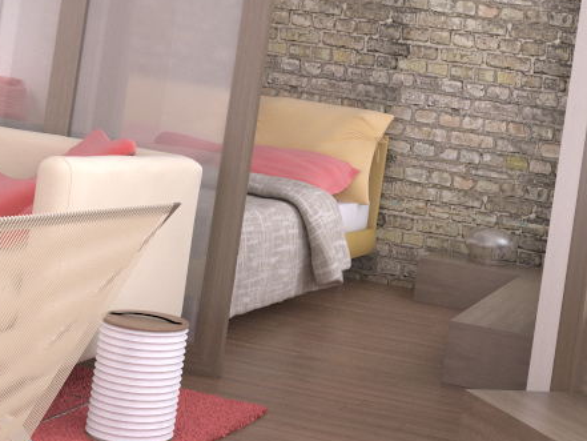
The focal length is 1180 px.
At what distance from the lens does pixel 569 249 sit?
3668mm

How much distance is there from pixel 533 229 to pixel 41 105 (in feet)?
10.4

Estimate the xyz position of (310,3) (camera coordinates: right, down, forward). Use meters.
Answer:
(0.10, -1.29, 7.01)

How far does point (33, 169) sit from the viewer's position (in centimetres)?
413

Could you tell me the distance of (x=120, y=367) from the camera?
3257 millimetres

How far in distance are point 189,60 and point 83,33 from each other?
43 centimetres

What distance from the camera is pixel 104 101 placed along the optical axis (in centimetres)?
432

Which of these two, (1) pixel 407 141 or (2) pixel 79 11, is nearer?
(2) pixel 79 11

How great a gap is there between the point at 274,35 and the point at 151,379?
13.6 ft

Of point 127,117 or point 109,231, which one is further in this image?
point 127,117

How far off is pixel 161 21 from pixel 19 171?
2.32 feet

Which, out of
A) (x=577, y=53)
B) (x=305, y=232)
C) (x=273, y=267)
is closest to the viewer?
(x=577, y=53)

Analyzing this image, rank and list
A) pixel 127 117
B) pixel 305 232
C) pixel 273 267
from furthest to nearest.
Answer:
pixel 305 232
pixel 273 267
pixel 127 117

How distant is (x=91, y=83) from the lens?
4334 millimetres

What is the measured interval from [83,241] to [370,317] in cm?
375

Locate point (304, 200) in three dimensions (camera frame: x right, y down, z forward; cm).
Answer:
(5, -9, 554)

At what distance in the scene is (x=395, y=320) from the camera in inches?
227

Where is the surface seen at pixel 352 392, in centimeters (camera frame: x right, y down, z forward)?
(21, 60, 424)

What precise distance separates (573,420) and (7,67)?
2498 millimetres

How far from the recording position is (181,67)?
4.21 meters

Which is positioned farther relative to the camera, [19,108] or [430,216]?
[430,216]

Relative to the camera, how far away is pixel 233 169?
415 centimetres

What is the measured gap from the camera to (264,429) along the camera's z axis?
12.0ft
